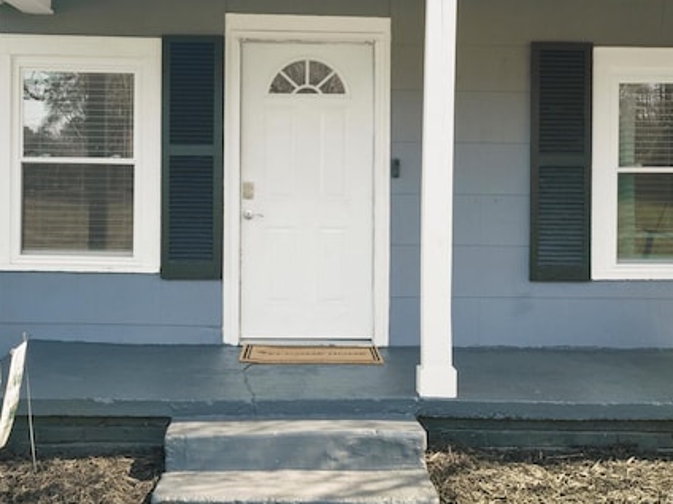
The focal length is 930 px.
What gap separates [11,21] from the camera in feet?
18.5

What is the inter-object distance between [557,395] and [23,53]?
148 inches

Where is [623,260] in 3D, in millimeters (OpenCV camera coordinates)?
(1814, 53, 5894)

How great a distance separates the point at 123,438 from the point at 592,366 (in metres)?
2.64

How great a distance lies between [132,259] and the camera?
5767 mm

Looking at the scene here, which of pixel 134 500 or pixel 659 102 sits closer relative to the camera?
pixel 134 500

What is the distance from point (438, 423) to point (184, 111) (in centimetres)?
248

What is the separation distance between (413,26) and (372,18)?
10.3 inches

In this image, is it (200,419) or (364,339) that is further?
(364,339)

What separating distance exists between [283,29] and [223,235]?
134 cm

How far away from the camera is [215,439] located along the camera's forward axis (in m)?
4.24

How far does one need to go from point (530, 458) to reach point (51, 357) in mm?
2768

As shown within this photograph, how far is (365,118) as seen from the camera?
576 cm

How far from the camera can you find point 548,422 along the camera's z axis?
4656 millimetres

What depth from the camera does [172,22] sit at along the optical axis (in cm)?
569

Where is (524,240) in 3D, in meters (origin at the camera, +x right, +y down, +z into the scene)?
(1.18, -0.08, 5.81)

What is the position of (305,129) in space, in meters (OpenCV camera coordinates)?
(-0.19, -0.77, 5.77)

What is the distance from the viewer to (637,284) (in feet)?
19.2

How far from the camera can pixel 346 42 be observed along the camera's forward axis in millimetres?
5717

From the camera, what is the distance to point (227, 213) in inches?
226

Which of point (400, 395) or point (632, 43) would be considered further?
point (632, 43)
